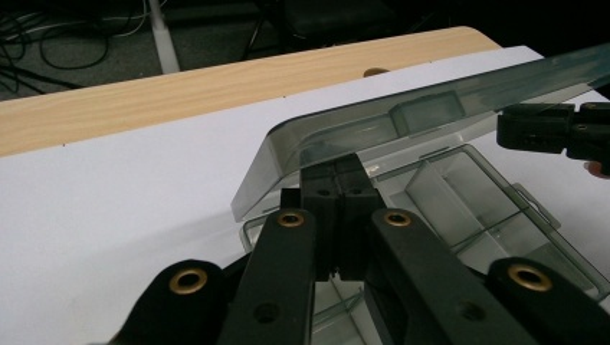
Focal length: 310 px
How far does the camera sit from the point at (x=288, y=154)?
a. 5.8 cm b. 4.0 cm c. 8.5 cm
c. 8.5 cm
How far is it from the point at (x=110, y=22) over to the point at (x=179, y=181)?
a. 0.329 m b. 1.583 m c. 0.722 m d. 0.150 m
b. 1.583 m
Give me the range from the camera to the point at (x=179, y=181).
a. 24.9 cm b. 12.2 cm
a. 24.9 cm
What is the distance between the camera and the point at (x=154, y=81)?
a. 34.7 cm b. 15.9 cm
a. 34.7 cm
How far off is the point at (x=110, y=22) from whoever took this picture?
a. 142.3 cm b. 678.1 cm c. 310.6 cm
a. 142.3 cm
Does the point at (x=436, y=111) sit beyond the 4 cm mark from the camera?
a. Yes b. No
a. Yes
